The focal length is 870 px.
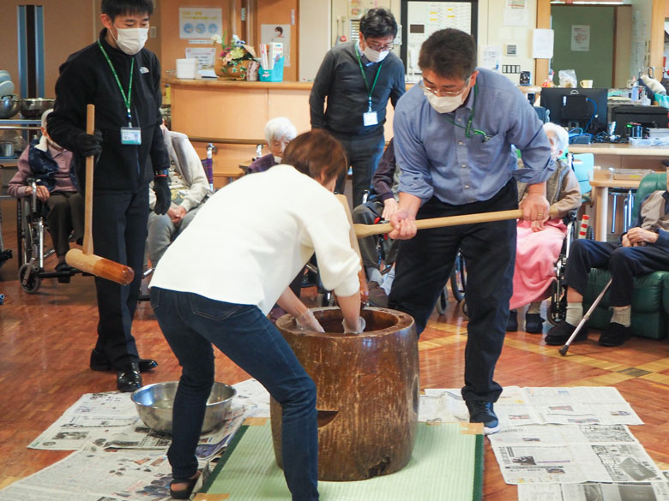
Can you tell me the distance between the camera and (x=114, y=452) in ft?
8.63

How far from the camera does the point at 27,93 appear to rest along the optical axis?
10055 mm

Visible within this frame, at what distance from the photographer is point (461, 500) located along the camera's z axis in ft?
7.14

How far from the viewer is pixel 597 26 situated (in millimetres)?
10406

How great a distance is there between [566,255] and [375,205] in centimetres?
99

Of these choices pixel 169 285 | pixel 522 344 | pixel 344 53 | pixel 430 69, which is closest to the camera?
pixel 169 285

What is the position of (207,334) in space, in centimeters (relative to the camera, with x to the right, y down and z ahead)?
(-28, 19, 196)

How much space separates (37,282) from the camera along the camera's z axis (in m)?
5.06

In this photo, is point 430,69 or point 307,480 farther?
point 430,69

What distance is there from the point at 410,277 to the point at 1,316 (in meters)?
2.64

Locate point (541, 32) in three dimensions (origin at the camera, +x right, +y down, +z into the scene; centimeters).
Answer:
(213, -224, 900)

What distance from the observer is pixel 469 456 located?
246 cm

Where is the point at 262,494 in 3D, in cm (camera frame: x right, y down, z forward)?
(-19, 63, 224)

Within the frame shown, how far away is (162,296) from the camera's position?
2.02 meters

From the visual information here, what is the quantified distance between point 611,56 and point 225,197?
30.8 feet

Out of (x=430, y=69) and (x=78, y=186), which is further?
(x=78, y=186)

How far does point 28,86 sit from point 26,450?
8.22m

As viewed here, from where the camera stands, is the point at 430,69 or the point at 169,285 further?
the point at 430,69

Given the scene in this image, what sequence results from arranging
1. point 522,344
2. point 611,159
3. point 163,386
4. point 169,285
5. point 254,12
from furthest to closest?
point 254,12 → point 611,159 → point 522,344 → point 163,386 → point 169,285

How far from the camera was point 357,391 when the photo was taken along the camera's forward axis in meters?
2.25

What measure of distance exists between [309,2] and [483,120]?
6862 millimetres

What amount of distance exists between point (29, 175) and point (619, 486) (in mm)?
3924

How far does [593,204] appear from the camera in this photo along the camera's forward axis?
5.03m
